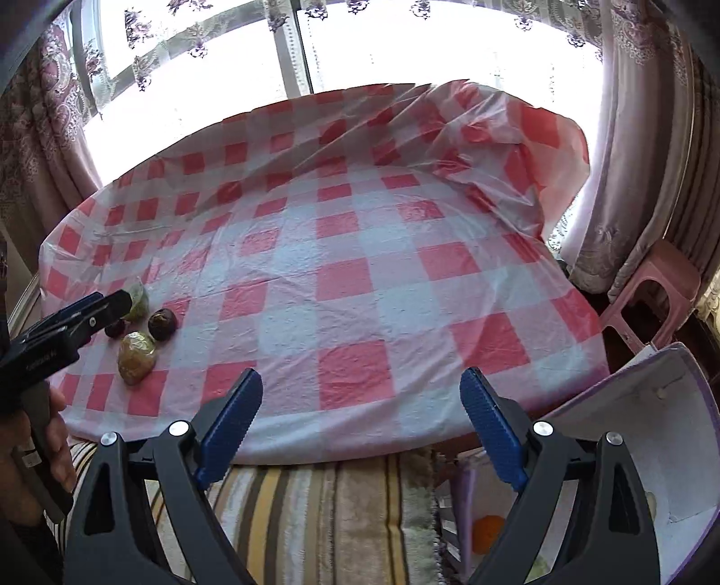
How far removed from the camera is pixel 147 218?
477 mm

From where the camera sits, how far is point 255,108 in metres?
0.485

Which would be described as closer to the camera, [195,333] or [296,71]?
[195,333]

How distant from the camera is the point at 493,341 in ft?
0.688

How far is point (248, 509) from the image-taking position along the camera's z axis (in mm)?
133

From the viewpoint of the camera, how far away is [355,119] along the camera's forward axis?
49.7 cm

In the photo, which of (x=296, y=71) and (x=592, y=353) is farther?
(x=296, y=71)

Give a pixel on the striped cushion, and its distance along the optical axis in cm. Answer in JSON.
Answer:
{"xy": [315, 518], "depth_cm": 13.3}

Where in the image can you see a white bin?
(639,419)

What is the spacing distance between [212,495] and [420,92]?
67.6 cm

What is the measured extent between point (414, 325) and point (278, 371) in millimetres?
122

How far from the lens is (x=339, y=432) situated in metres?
0.178

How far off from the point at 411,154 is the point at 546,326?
1.289ft

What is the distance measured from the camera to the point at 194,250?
0.390 metres

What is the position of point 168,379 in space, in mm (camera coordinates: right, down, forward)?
(-199, 83, 224)

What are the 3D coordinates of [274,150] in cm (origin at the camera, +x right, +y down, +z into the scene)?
(-18.8, -31.9, 51.4)

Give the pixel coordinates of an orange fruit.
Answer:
[488, 529]

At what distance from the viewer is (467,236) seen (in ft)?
1.015

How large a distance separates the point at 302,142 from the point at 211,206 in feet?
0.770

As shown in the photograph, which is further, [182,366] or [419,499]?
[182,366]
